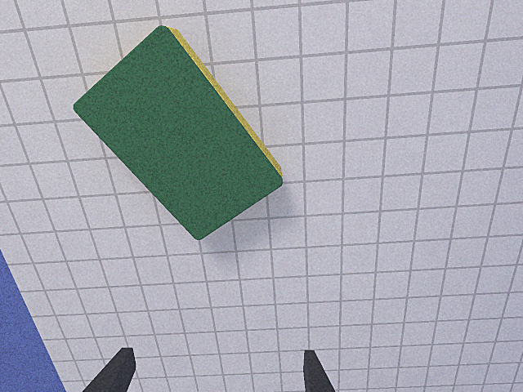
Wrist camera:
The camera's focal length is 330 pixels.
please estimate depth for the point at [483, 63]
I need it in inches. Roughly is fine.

~8 in

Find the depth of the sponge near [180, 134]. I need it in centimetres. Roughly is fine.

~20 cm

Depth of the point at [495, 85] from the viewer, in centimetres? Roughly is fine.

~21 cm

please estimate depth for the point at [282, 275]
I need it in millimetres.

~269 mm

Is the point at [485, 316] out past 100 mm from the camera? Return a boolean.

true

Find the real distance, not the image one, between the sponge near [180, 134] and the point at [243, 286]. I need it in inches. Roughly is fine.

~6 in

